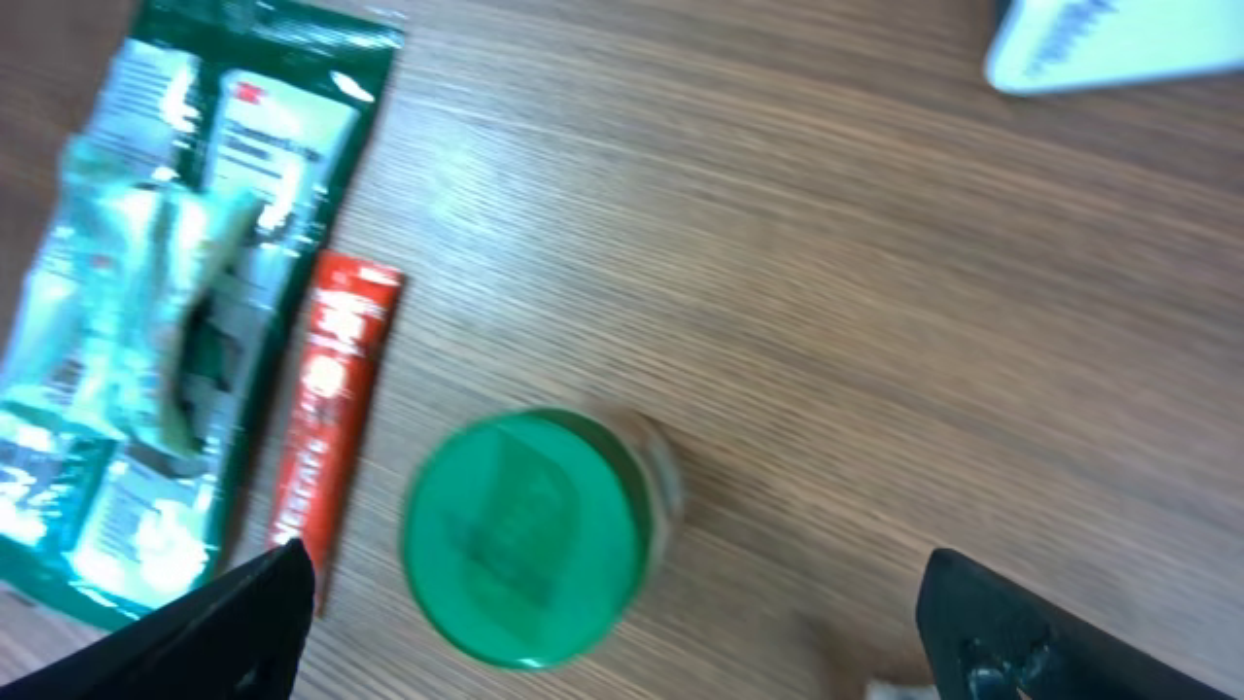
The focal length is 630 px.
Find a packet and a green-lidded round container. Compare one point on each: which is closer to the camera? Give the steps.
Packet: pixel (356, 288), depth ~ 26.0 cm
Green-lidded round container: pixel (541, 516), depth ~ 15.1 cm
Depths: 15.1 < 26.0
Closer to the camera: green-lidded round container
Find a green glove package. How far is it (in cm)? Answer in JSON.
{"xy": [208, 162], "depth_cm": 27.8}
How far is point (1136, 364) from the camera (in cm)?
20.2
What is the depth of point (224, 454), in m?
0.267
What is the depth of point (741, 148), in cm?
23.4
